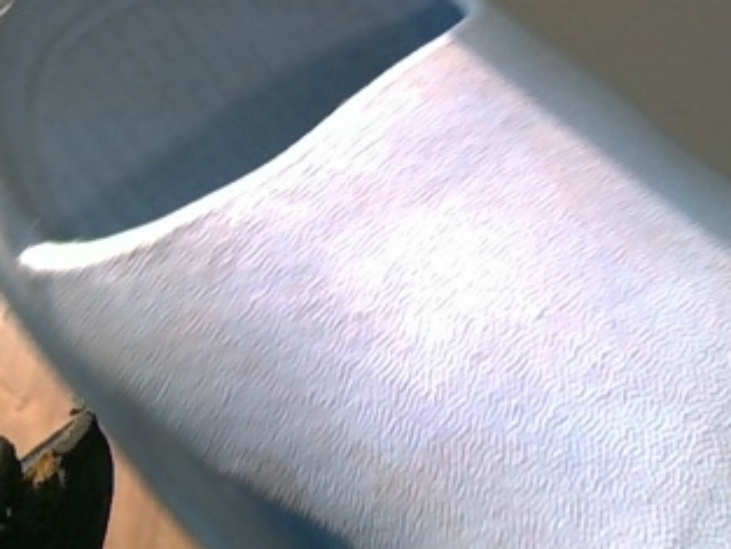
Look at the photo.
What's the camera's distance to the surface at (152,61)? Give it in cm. 16.9cm.
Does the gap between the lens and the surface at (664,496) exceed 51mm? Yes.
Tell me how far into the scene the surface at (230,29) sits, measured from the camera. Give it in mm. 173mm.
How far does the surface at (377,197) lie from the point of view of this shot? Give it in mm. 121mm.
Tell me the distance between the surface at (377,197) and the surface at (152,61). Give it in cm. 6.8cm.
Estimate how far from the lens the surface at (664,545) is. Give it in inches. 3.8in.
